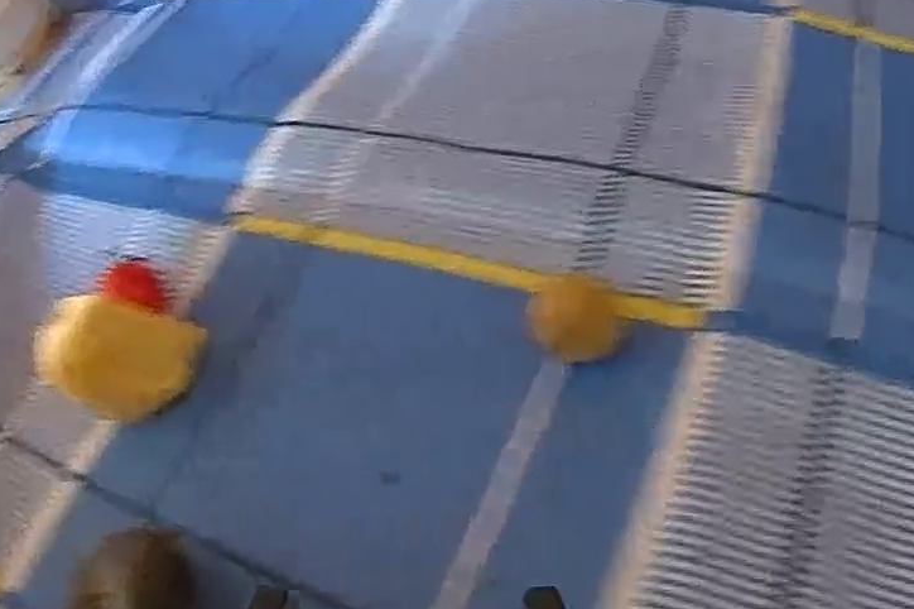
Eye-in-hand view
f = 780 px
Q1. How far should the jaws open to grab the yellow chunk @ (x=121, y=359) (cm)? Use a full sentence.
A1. Side to side, the width of the yellow chunk @ (x=121, y=359) is about 3.5 centimeters.

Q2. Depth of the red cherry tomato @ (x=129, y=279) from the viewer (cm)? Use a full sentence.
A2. Measured from the camera, the red cherry tomato @ (x=129, y=279) is 25.0 centimeters away.

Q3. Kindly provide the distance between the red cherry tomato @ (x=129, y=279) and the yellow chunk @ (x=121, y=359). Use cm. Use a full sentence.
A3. The actual distance between the red cherry tomato @ (x=129, y=279) and the yellow chunk @ (x=121, y=359) is close to 4.1 centimeters.

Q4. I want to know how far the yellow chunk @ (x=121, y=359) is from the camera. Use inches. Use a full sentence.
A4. The camera sees the yellow chunk @ (x=121, y=359) at a depth of 8.7 inches.

